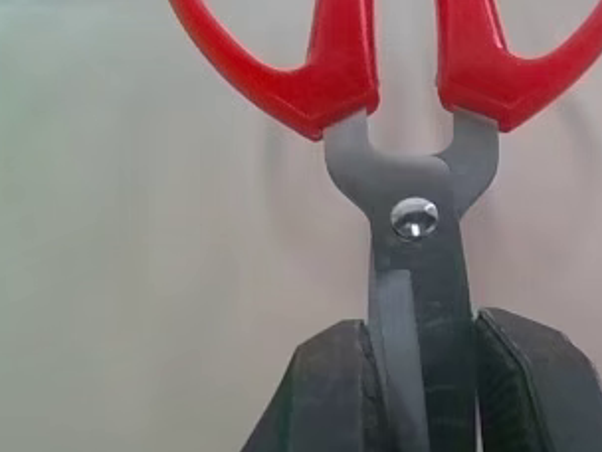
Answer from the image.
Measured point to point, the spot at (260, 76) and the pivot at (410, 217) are 1.3 inches apart.
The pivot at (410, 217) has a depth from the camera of 4.1 inches.
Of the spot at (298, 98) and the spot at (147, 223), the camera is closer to the spot at (298, 98).
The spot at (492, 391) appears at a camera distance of 3.1 inches.
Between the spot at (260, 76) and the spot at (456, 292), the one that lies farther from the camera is the spot at (260, 76).
